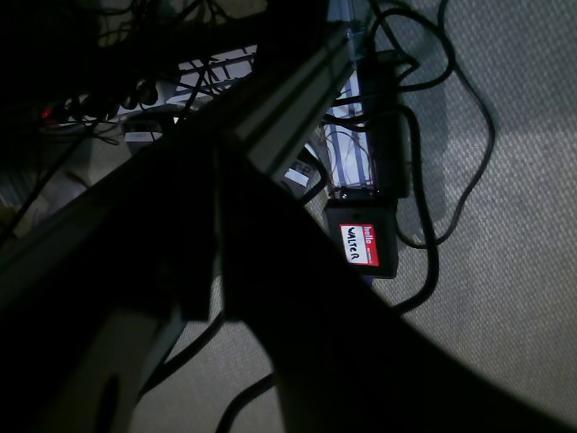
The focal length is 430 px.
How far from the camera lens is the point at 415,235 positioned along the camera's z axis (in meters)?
0.68

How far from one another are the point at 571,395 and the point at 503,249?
0.28 meters

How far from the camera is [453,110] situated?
58.2cm

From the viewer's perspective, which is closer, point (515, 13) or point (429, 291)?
point (515, 13)

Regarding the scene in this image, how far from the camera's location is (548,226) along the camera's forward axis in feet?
2.07

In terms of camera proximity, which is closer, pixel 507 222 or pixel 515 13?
pixel 515 13

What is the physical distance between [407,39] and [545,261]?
35.2 cm

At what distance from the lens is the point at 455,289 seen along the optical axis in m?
0.71

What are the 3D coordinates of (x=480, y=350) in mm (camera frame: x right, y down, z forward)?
(292, 209, 753)

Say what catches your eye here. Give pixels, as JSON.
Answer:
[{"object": "red name sticker", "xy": [358, 243]}]

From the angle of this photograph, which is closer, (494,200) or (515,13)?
(515,13)

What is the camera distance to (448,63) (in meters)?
0.55

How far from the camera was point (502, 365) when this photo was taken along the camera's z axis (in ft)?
2.48

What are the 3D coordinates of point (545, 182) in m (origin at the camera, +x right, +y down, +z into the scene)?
(0.312, -0.043, 0.603)

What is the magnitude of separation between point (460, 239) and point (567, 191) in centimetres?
13.4

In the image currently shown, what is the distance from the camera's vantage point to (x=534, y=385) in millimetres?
761

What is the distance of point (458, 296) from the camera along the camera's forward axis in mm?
714

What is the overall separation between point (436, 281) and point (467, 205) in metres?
0.14
